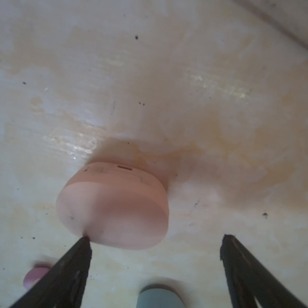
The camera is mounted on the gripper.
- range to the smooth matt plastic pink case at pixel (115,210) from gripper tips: 31 mm
